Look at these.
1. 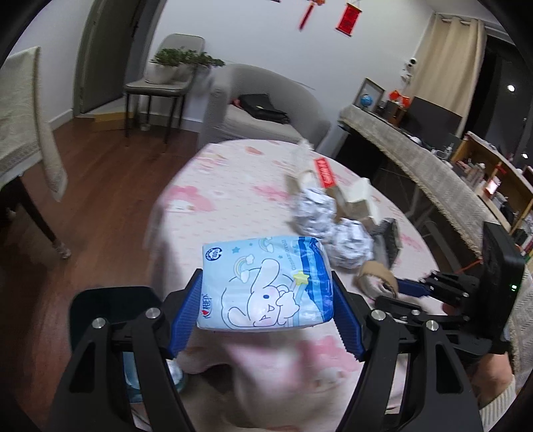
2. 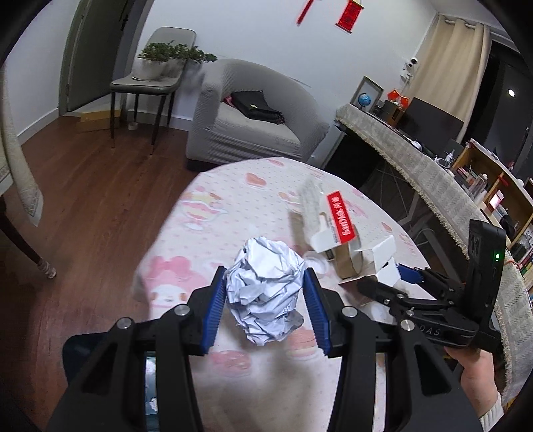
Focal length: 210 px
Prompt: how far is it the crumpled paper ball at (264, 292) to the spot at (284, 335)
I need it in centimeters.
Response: Approximately 3.3 cm

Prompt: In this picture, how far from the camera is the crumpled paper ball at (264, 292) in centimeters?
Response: Approximately 9.9 cm

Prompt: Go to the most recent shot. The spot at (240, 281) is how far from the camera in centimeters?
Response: Approximately 10.4 cm

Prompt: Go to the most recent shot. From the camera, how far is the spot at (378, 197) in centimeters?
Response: Approximately 150.3 cm

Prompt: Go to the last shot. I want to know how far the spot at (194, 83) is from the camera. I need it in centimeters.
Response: Approximately 119.3 cm

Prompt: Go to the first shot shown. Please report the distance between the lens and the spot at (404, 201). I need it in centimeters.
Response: Approximately 128.5 cm

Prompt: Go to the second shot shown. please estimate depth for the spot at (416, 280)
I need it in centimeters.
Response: Approximately 19.2 cm

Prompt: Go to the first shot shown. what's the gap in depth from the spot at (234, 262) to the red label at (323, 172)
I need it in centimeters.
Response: Approximately 15.8 cm

